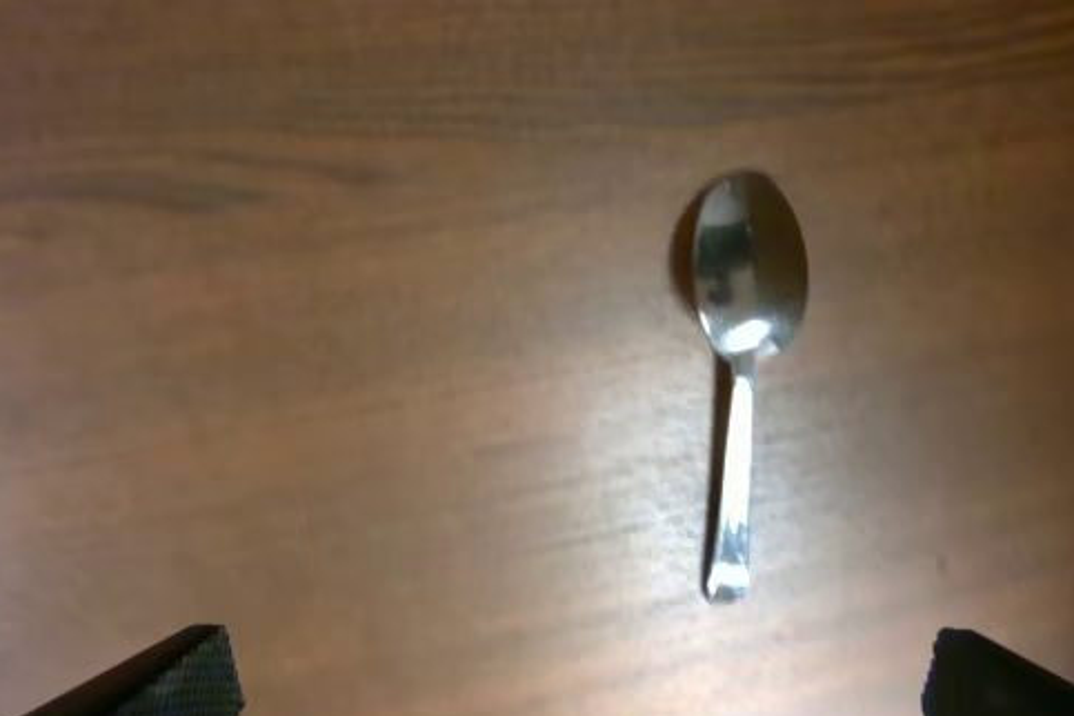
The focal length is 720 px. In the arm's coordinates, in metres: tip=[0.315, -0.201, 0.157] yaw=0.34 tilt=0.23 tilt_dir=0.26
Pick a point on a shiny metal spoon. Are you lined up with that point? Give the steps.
Shiny metal spoon: at (750, 259)
Where the gripper would land: (463, 293)
Gap right in the image ~ 0.099 m
Gap up in the image ~ 0.007 m
Image right, in the arm's axes = (cos(yaw), sin(yaw)) = (cos(0.34), sin(0.34)) = (0.943, 0.333)
Image up, in the arm's axes = (-sin(yaw), cos(yaw)) = (-0.333, 0.943)
Move = gap right * image right + gap up * image up = 0.099 * (0.943, 0.333) + 0.007 * (-0.333, 0.943) = (0.091, 0.040) m
Goal = tip + move = (0.315, -0.201) + (0.091, 0.040) = (0.406, -0.161) m
Length of the move = sqrt(0.091**2 + 0.040**2) = 0.099 m
Lined up (within 0.02 m)? 0.099 >= 0.02, so no
